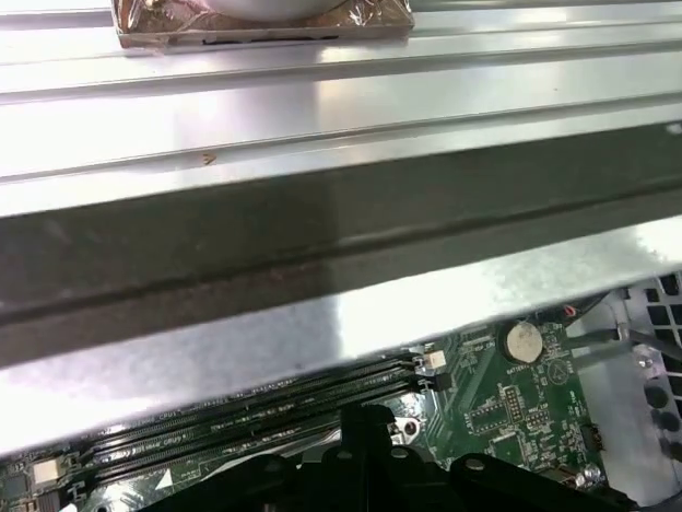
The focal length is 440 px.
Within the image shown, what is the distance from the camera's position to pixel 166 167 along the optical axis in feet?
0.669

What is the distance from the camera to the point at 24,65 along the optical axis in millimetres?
198

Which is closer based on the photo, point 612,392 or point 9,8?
point 9,8

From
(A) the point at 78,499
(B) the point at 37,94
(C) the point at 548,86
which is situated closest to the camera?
(A) the point at 78,499

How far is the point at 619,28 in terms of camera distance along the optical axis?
29.5 centimetres

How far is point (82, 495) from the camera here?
14.9 cm

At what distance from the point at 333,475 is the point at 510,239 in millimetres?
75

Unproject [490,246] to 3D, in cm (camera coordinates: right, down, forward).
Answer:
(1.6, -0.1, 4.6)

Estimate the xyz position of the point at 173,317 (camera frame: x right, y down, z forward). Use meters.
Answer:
(-0.015, 0.005, 0.037)

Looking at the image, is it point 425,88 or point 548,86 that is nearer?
point 425,88

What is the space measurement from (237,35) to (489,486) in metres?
0.226

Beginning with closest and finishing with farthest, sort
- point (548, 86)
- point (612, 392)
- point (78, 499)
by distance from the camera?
point (78, 499), point (612, 392), point (548, 86)

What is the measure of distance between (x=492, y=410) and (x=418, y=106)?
165mm

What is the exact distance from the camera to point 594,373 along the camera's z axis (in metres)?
0.240

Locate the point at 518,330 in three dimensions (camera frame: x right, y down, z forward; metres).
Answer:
(0.086, 0.036, 0.209)

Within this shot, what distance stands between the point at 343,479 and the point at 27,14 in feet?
0.800

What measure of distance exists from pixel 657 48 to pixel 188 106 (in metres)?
0.312

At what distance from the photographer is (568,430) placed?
21.4cm

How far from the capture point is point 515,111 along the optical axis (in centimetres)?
26.1

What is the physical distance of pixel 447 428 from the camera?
0.198m

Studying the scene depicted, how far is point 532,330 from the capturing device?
0.211 metres

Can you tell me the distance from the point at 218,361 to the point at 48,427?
14 mm

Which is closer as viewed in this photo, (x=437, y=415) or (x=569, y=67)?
(x=437, y=415)
